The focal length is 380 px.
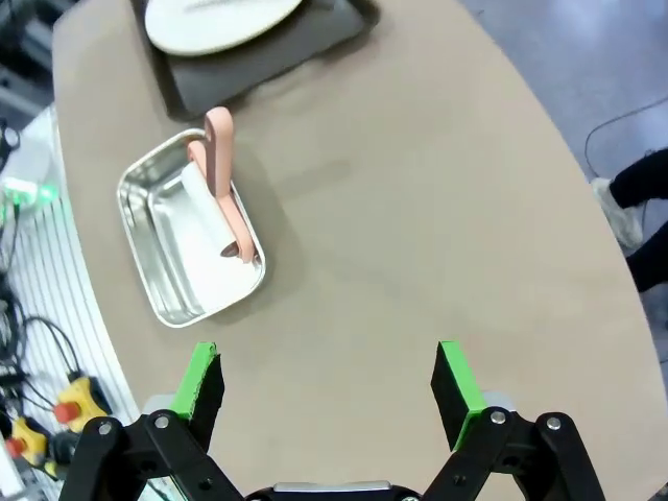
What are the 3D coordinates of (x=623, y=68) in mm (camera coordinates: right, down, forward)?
(1258, -824, 1155)

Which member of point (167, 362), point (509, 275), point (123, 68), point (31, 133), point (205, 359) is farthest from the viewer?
point (31, 133)

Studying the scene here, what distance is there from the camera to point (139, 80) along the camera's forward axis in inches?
17.59

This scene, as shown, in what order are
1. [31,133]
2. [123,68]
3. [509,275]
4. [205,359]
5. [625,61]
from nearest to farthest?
[205,359] → [509,275] → [123,68] → [31,133] → [625,61]

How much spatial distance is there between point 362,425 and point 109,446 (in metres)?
0.326

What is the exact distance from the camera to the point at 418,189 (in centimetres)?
38.3

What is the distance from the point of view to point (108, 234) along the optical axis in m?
0.421

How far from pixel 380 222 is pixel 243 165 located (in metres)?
0.165

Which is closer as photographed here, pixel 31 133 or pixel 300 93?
pixel 300 93

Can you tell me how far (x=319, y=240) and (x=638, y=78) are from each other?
1.725m

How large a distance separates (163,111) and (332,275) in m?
0.307

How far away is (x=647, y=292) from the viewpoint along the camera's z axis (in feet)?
3.541

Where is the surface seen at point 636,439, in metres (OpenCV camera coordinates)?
(0.372, 0.226, 0.321)

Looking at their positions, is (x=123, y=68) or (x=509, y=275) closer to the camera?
(x=509, y=275)

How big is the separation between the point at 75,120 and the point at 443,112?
1.705 feet

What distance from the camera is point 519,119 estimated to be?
14.90 inches

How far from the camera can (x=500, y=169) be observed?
375 mm

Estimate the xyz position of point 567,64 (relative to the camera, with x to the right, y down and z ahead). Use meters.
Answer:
(0.939, -0.782, 1.190)

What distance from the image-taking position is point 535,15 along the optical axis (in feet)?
4.017

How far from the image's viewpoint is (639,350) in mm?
333

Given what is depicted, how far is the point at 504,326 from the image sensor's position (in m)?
0.358

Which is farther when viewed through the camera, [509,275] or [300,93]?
[300,93]

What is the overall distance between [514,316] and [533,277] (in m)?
0.047
